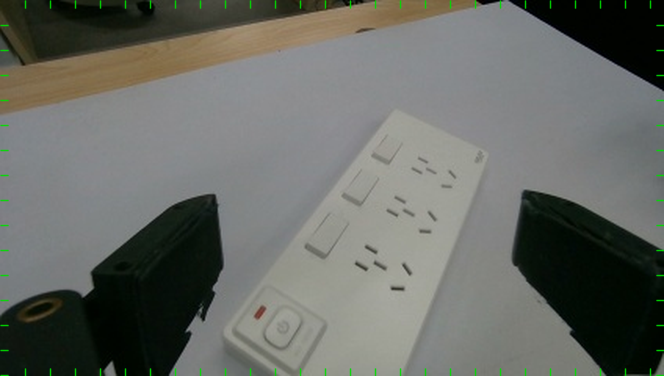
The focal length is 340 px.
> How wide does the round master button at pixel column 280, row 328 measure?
1.2cm
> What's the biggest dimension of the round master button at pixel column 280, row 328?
1.8cm
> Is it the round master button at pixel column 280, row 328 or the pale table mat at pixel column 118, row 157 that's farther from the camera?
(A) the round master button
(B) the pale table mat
B
